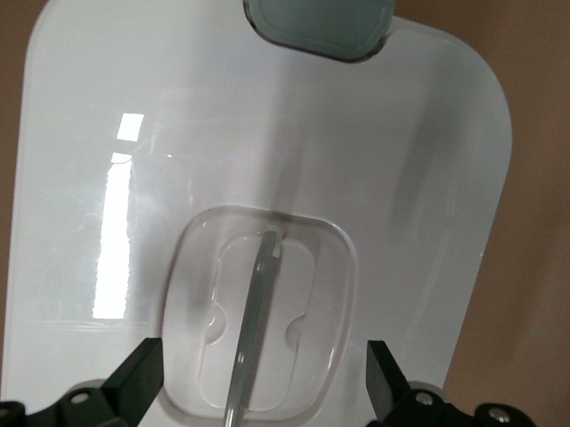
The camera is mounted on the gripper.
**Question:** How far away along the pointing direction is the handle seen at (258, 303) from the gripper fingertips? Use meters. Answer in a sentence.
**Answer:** Along where the gripper points, the separation between its tips and the handle seen at (258, 303) is 0.024 m.

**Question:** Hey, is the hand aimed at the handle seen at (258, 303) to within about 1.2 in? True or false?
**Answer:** True.

